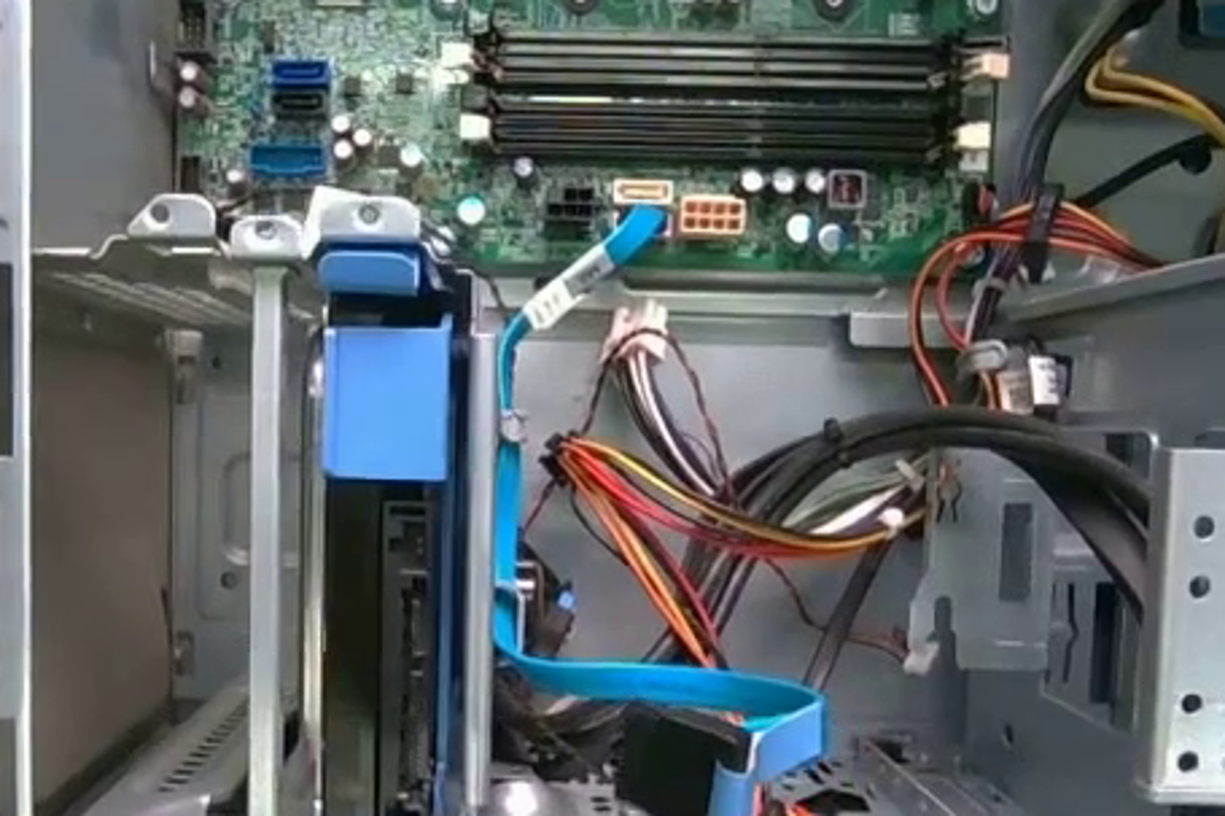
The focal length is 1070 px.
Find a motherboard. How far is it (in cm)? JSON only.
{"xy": [542, 33], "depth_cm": 31.3}
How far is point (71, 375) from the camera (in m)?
0.255
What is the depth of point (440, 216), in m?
0.321
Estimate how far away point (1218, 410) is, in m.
0.214
